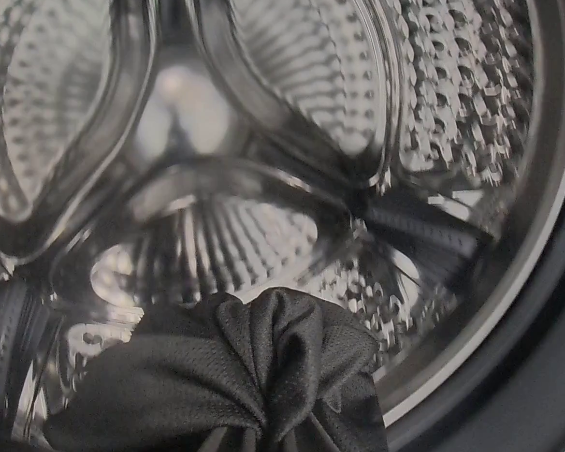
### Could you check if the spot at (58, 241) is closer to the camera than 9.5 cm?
no

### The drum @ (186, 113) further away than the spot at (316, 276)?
no

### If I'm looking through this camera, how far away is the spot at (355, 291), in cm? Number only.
28

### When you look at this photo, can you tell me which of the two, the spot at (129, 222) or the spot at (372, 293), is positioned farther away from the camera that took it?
spot at (372, 293)

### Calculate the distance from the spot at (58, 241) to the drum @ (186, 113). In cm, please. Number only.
18

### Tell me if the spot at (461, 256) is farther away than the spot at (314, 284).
no

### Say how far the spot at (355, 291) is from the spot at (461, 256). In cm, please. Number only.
13

